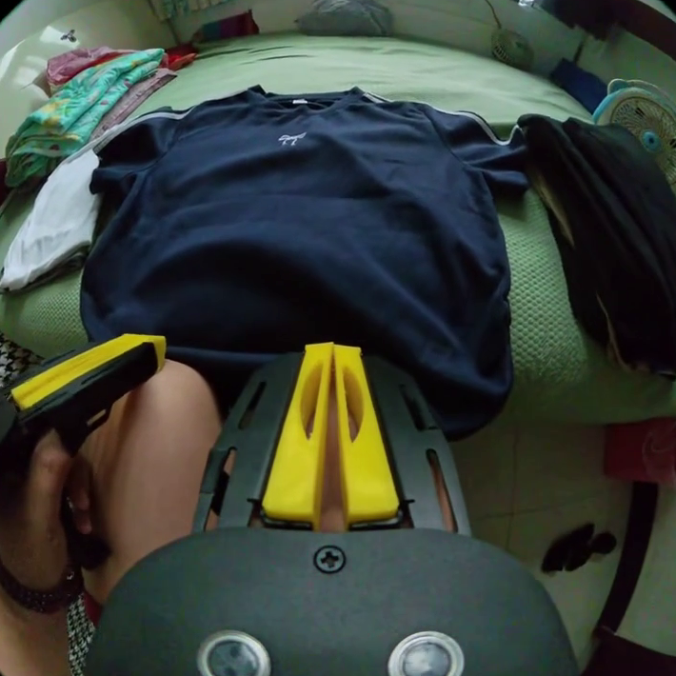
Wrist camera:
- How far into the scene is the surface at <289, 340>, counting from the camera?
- 22.4 cm
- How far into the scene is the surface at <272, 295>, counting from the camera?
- 22.8 cm
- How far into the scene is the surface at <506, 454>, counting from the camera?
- 59.2 cm
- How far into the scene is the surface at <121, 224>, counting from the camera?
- 26.6 cm
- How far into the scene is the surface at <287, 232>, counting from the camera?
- 24.0 cm
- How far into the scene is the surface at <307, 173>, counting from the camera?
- 27.3 cm
